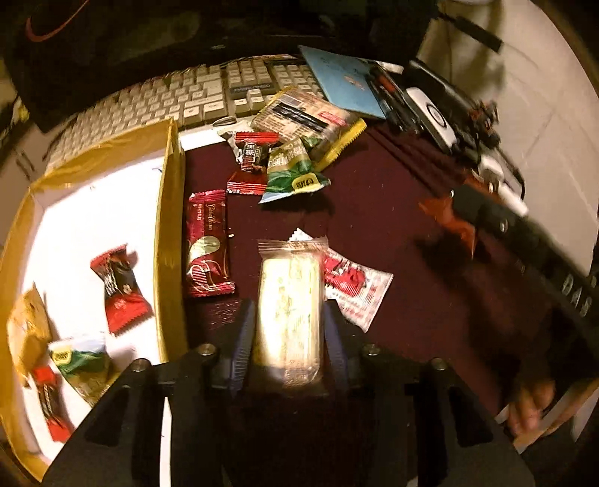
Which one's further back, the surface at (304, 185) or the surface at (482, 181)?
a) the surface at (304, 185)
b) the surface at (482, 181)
b
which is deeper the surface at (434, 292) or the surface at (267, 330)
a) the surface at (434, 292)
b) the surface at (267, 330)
a
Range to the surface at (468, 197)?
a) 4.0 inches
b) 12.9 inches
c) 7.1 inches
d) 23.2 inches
a
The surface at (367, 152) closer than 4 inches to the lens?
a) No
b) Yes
a
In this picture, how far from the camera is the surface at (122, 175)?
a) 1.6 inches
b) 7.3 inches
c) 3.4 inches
b
